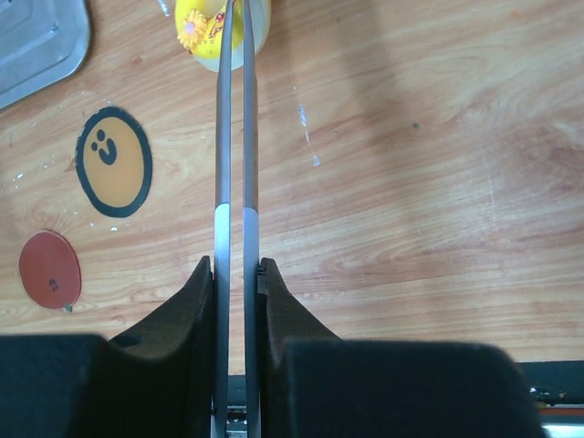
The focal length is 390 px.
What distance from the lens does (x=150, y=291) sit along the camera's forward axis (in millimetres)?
328

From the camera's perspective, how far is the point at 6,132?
14.08 inches

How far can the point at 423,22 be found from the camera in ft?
0.761

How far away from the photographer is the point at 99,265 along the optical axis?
34.2 cm

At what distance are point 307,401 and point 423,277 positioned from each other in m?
0.236

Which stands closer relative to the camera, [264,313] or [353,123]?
[264,313]

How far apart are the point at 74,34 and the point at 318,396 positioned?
14.61 inches

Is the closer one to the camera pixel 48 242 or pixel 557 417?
pixel 557 417

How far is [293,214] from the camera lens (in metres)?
0.276

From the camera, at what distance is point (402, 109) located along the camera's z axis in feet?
0.796

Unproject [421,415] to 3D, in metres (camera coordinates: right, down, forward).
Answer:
(0.010, 0.015, 0.031)

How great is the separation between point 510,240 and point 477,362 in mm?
229

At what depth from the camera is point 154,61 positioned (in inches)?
11.54

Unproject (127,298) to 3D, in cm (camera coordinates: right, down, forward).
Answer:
(-14.6, 7.1, 33.7)

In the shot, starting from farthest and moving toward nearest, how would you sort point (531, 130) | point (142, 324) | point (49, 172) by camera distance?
1. point (49, 172)
2. point (531, 130)
3. point (142, 324)

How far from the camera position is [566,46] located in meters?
0.214

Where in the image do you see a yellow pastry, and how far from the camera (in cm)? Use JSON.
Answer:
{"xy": [197, 27], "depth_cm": 21.2}

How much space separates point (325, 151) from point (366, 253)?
7.2 cm
